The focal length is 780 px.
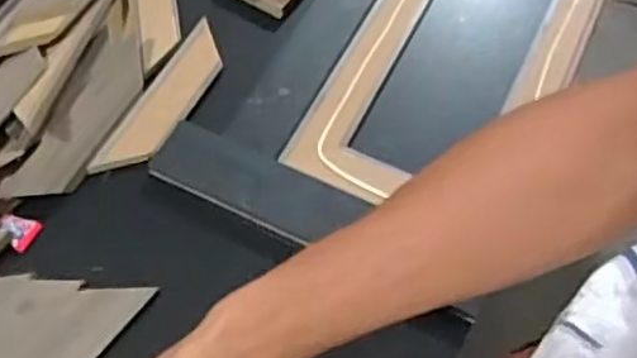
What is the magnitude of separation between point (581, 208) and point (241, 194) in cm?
29.2

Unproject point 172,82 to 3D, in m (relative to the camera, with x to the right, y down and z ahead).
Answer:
(-0.128, -0.084, 0.680)

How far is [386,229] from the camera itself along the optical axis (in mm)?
427

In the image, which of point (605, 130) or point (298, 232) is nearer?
point (605, 130)

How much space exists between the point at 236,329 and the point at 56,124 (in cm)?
28.6

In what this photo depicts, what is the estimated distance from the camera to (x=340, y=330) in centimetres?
43.9

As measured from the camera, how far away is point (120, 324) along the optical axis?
1.842 ft

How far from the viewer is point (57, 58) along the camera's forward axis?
64.5 centimetres

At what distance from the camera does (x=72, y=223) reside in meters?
0.613

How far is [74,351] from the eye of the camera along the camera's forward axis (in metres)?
0.546

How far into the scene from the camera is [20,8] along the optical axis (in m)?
0.669

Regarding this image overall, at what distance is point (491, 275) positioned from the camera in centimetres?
42.8

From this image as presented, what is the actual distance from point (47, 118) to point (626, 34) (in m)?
1.642

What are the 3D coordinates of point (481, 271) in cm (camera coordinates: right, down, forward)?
(8.7, 5.0, 42.7)

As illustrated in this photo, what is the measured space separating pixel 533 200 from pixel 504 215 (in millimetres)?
17

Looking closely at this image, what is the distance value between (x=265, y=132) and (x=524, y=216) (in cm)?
28.8

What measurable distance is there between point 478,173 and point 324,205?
0.220m

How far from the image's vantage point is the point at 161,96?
67.3 cm

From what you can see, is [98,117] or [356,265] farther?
[98,117]

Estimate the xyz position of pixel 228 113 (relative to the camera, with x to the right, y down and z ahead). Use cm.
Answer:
(-7.7, -5.6, 66.6)

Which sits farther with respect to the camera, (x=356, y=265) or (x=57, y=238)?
(x=57, y=238)
